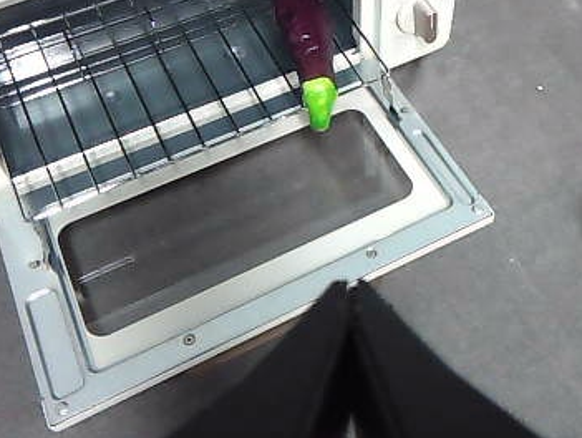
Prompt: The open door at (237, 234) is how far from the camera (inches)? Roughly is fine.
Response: 21 in

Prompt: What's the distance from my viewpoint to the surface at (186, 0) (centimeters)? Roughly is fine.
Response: 61 cm

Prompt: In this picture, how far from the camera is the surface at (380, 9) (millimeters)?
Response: 514 mm

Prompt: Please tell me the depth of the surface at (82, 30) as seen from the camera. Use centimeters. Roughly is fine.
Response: 59 cm

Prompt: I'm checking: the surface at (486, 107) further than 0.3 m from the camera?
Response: yep

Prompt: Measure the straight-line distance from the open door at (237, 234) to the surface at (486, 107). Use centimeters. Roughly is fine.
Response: 22 cm

